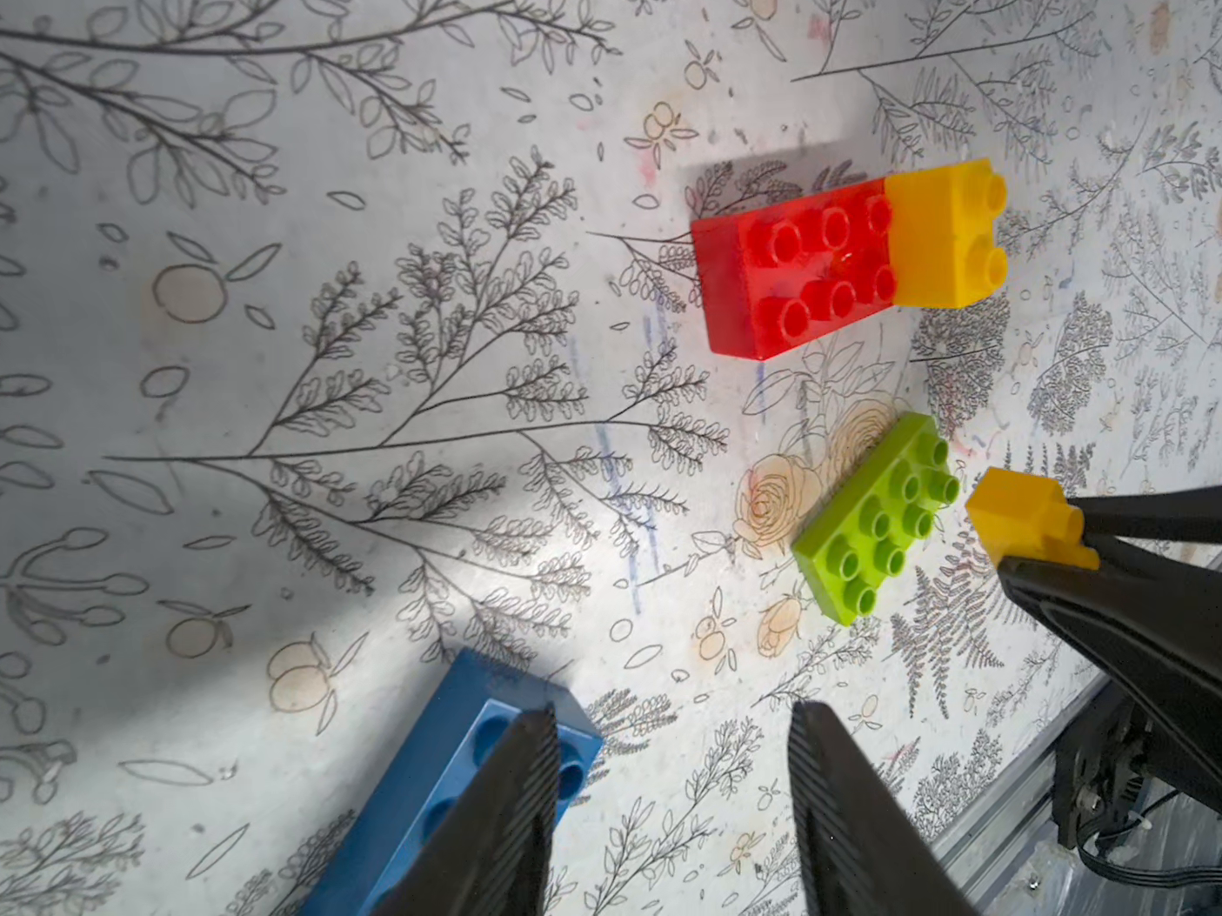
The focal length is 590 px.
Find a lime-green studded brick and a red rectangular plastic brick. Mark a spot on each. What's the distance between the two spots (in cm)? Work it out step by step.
Lime-green studded brick: at (878, 515), depth ≈ 17.8 cm
Red rectangular plastic brick: at (791, 265), depth ≈ 13.8 cm
Difference across the image ≈ 7.1 cm
Depth difference = 17.8 − 13.8 = 4.0 cm
Distance = √(difference across the image² + depth difference²) = √(7.1² + 4.0²) = 8.1 cm
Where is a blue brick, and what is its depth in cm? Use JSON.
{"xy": [484, 692], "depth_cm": 11.5}
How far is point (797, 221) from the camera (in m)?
0.135
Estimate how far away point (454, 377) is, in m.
0.118
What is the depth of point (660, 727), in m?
0.161
